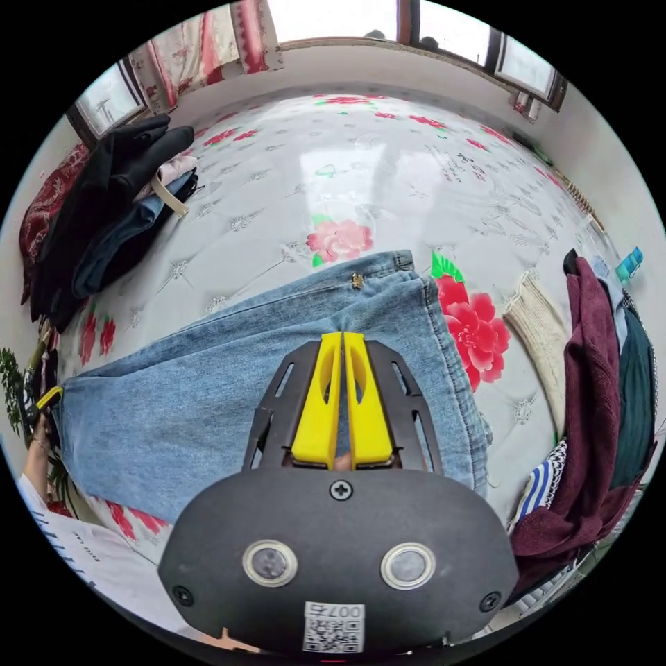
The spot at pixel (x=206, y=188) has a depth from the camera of 28.9 centimeters.
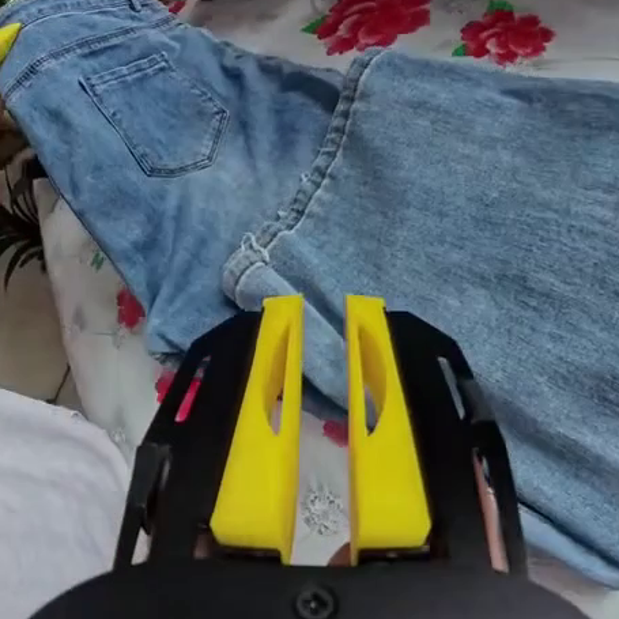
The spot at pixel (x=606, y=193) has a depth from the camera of 17.2 centimeters.
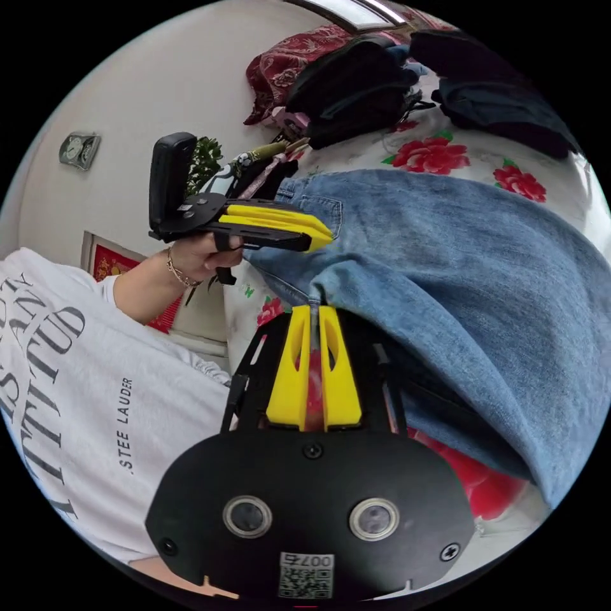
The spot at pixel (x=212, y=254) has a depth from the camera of 18.6 centimeters.
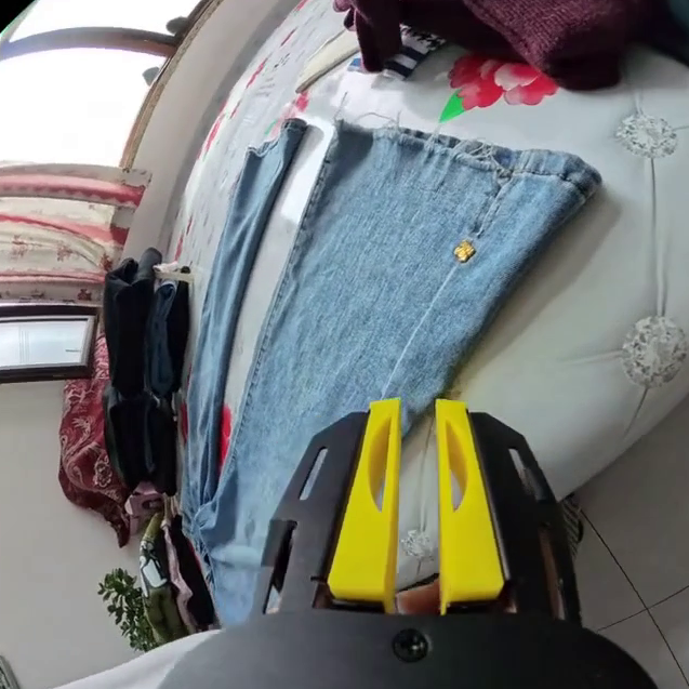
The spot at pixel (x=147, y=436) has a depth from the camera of 94.8 centimeters.
